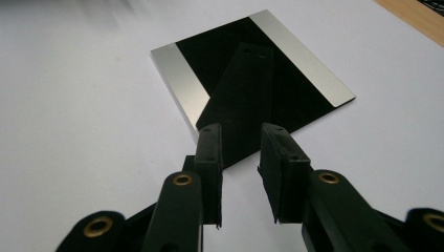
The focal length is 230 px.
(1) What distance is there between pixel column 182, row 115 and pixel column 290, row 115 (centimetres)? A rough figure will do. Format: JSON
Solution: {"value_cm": 10}
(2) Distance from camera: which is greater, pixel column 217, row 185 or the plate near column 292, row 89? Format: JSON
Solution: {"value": "plate near column 292, row 89"}
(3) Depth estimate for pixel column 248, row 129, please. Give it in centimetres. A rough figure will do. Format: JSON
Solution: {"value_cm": 21}
